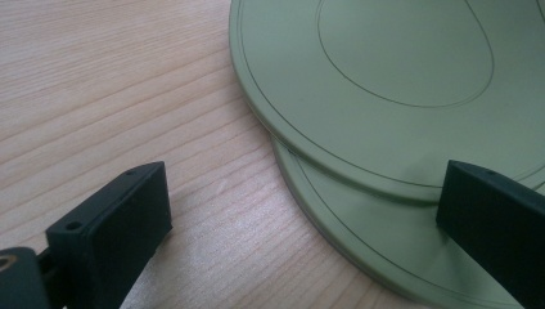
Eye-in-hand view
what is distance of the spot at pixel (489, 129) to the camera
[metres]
0.101
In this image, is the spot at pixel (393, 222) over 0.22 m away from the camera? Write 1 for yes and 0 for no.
0
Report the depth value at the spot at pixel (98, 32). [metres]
0.139
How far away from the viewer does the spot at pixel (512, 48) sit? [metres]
0.134
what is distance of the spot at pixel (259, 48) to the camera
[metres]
0.106
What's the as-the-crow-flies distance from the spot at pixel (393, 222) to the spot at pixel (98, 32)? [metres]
0.159
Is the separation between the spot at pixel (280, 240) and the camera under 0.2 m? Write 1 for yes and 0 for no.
1
